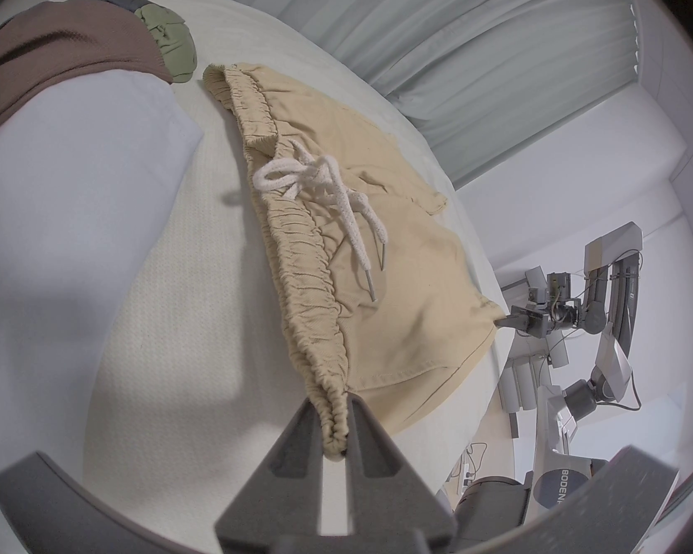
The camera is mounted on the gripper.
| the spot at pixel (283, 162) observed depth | 4.8 inches. |
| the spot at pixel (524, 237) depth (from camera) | 67.7 inches. |
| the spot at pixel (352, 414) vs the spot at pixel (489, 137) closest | The spot at pixel (352, 414). |
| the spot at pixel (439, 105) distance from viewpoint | 44.8 inches. |
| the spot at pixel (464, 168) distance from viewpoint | 67.6 inches. |
